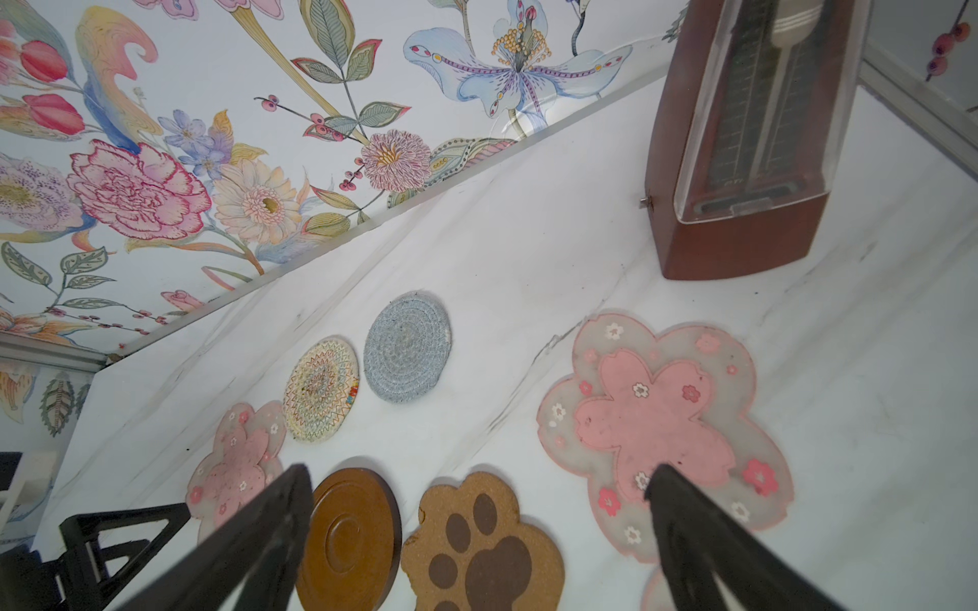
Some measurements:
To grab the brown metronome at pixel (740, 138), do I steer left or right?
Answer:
Right
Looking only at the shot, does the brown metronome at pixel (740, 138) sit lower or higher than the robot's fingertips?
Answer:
Higher
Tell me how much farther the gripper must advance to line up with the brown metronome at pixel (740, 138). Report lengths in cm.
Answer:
13.3 centimetres
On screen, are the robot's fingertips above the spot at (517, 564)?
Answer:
Yes
